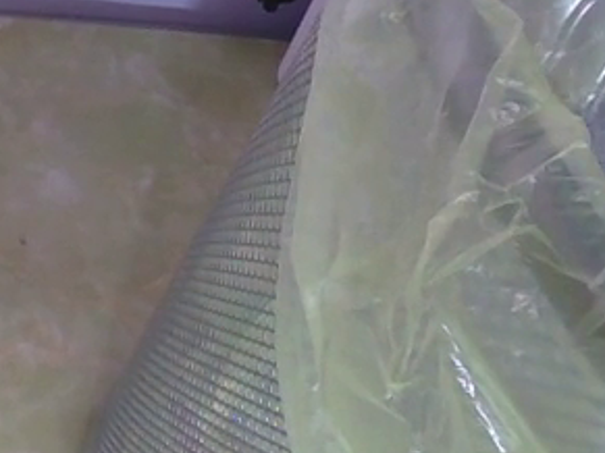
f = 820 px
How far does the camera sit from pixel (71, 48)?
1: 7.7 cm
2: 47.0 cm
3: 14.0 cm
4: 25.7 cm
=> 2
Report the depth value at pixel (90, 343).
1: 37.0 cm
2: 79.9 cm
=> 1
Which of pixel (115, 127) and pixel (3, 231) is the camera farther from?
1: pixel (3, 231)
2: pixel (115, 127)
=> 2
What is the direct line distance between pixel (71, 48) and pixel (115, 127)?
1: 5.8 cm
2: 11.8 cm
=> 1
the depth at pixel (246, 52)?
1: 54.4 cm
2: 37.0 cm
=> 1
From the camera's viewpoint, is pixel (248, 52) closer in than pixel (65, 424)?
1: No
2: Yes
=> 1
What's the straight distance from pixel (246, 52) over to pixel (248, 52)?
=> 0.2 cm
